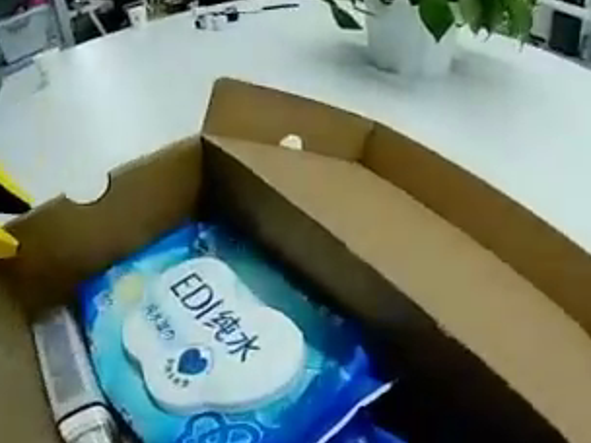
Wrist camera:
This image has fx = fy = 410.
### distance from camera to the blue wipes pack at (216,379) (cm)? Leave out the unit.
16.4

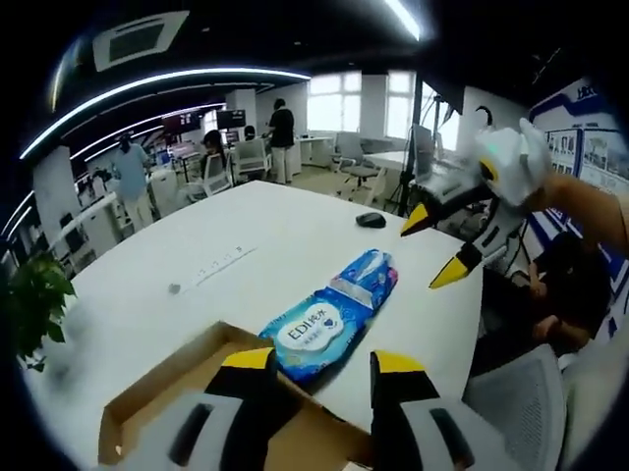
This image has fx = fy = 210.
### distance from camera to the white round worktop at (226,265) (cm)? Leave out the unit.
48.1

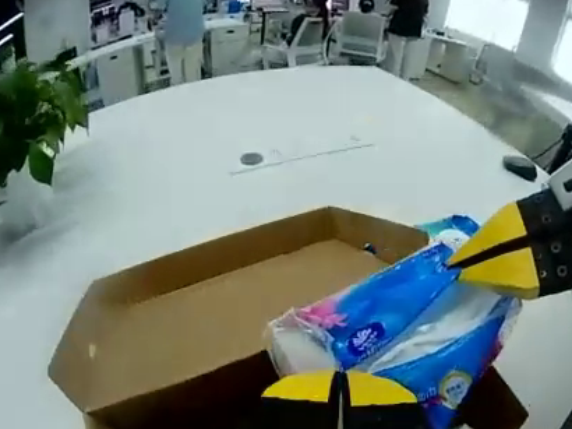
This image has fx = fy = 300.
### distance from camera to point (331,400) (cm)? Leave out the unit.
7.7

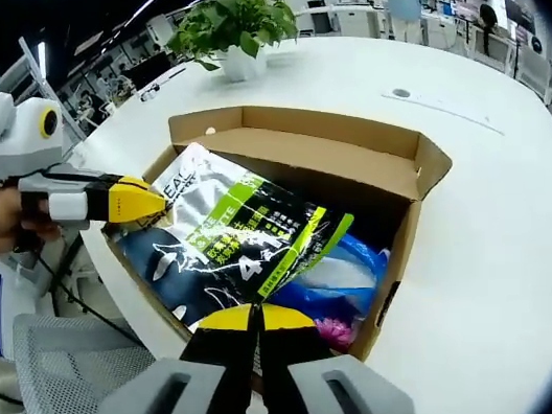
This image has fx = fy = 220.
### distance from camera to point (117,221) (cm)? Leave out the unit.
13.4

